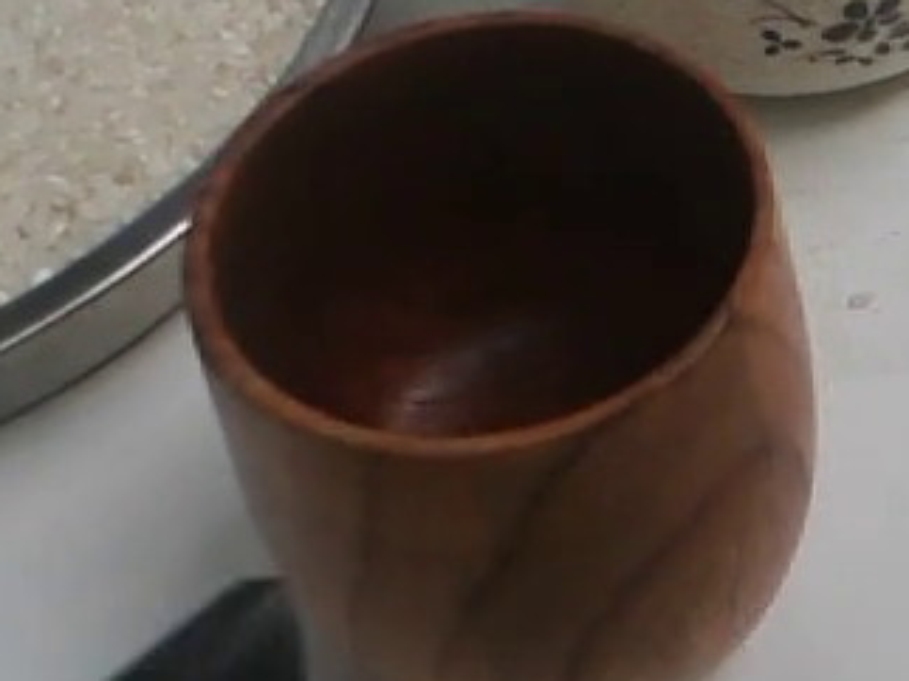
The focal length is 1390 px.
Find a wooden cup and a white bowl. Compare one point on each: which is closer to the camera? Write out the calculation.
Wooden cup: at (498, 306), depth ~ 20.3 cm
White bowl: at (780, 24), depth ~ 22.7 cm
Depths: 20.3 < 22.7
Closer: wooden cup
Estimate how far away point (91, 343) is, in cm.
22.3
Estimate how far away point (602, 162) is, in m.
0.183
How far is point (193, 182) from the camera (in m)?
0.219
